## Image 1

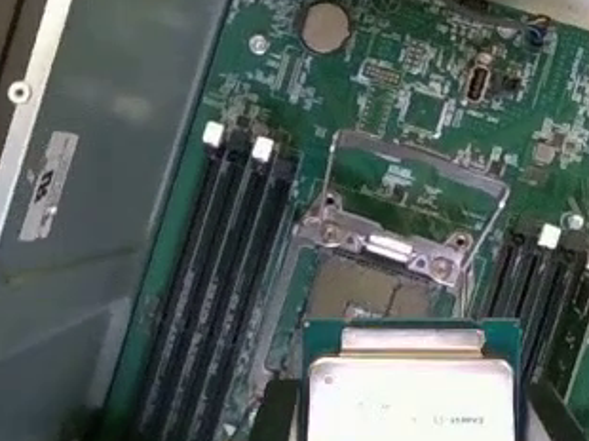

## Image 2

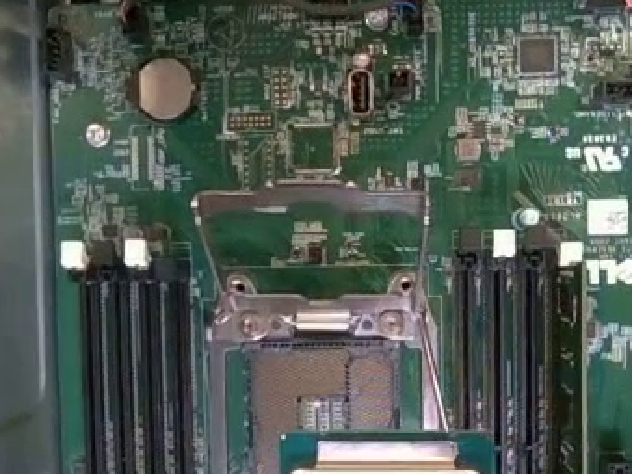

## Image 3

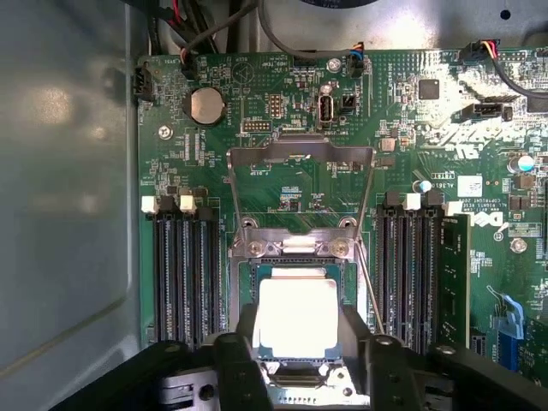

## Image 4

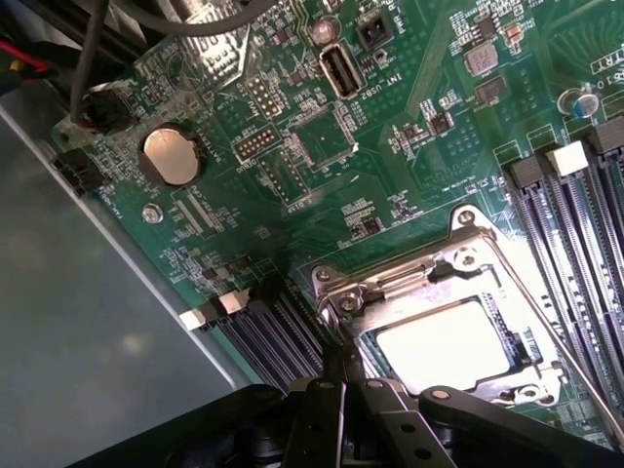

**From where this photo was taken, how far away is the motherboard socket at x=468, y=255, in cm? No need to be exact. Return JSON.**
{"estimate_cm": 13}

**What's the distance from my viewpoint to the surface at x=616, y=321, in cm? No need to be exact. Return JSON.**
{"estimate_cm": 14}

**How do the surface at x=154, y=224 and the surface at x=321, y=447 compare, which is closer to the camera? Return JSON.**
{"estimate": "surface at x=321, y=447"}

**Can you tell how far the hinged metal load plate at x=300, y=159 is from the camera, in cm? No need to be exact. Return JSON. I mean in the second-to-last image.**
{"estimate_cm": 19}

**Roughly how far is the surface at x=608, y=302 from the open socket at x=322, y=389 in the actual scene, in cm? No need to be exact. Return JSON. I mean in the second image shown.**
{"estimate_cm": 10}

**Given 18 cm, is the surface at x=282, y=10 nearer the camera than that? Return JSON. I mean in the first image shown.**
{"estimate": false}

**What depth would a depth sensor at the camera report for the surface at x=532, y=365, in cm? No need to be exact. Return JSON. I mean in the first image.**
{"estimate_cm": 30}

